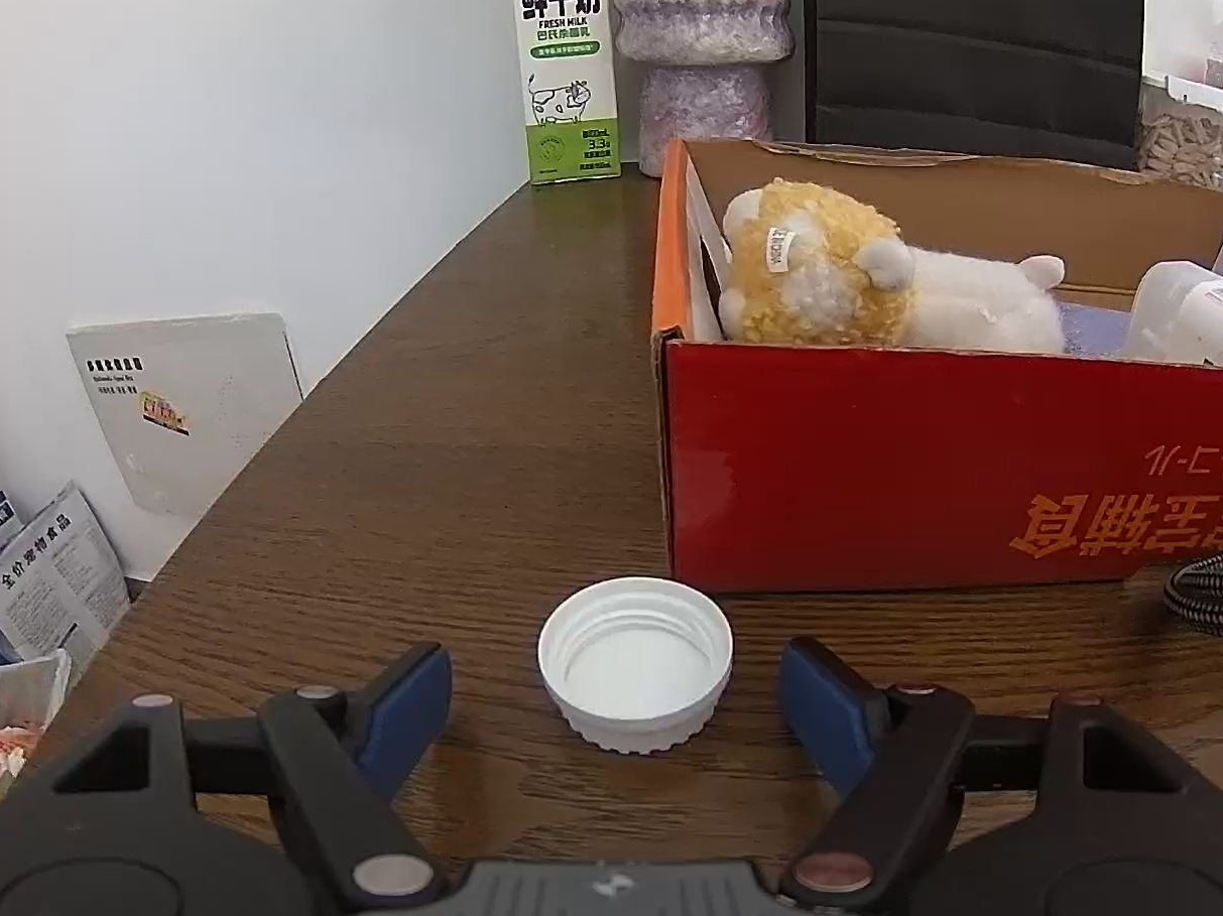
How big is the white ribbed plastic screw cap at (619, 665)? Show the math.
Real size: about 4.1 cm
Opposite edges: (537, 665), (733, 665)
Size in pixels = 733 - 537 = 196 px
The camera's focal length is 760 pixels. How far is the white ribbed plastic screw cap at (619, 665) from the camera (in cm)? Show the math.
Distance from the camera = focal length * real size / size in pixels = 760 * 4.1 / 196 = 15.9 cm
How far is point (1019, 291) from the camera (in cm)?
22.9
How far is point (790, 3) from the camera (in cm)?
48.4
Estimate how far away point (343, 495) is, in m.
0.242
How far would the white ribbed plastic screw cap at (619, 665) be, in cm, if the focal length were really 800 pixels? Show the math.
Distance from the camera = focal length * real size / size in pixels = 800 * 4.1 / 196 = 16.7 cm
